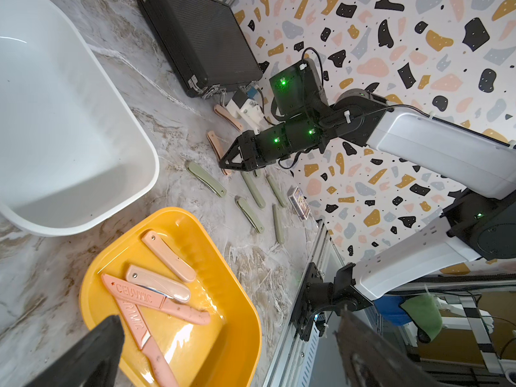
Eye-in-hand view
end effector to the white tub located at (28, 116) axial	7.9 inches
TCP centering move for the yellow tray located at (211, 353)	1.1 inches left, 9.6 inches down
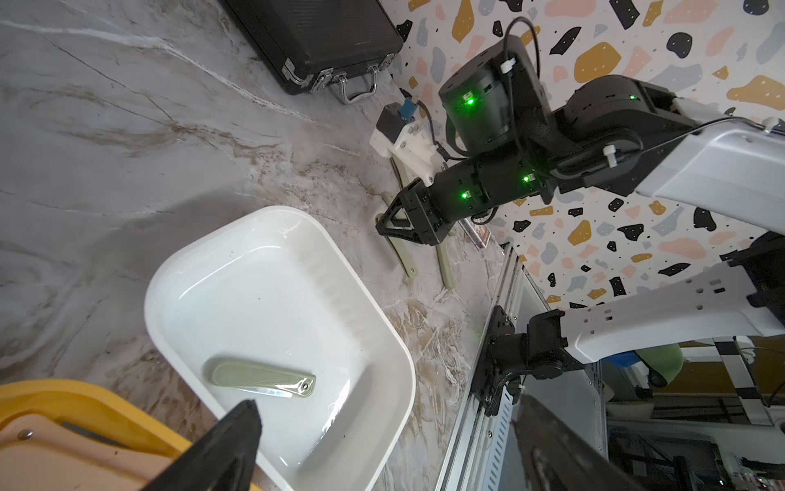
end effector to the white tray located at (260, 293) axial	7.0 inches
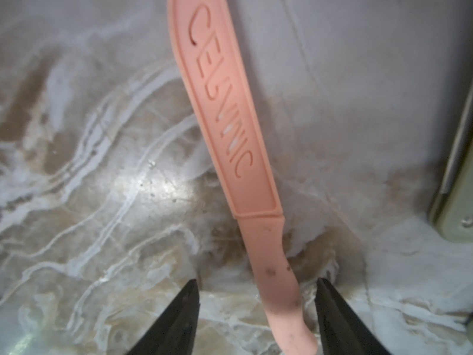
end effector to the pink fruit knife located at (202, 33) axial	0.3 inches
